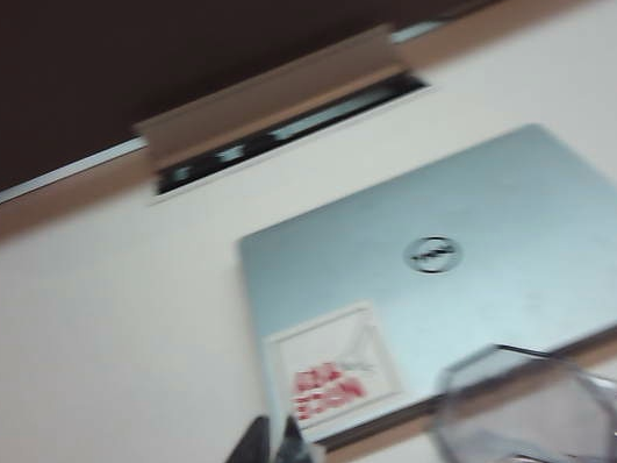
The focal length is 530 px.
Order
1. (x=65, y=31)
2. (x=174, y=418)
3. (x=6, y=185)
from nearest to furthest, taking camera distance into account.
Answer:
(x=174, y=418) < (x=65, y=31) < (x=6, y=185)

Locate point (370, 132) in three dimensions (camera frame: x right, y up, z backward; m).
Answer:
(0.073, 0.118, -0.623)

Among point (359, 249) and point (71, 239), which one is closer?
point (359, 249)

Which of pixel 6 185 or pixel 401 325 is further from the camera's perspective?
pixel 6 185

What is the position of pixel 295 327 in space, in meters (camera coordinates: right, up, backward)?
(-0.010, -0.076, -0.417)

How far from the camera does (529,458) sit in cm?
31.6

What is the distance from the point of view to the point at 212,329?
18.57 inches

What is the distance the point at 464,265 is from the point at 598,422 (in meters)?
0.139

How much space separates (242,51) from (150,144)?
0.174 metres

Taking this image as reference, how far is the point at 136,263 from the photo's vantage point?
576 millimetres

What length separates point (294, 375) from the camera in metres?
0.386

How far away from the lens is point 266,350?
0.410m

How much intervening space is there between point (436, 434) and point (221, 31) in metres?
0.547

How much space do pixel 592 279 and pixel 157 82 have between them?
0.568 m

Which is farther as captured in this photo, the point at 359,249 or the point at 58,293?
the point at 58,293

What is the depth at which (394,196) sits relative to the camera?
0.493 meters

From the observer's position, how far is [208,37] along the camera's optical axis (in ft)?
2.226

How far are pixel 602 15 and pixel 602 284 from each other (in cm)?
45.7

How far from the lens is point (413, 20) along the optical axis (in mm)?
738

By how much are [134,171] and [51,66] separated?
15.8 centimetres

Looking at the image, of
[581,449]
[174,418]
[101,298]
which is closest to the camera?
[581,449]

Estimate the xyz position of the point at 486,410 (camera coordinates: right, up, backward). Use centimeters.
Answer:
(11.6, -11.7, -34.4)

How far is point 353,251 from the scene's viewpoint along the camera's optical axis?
1.496 ft
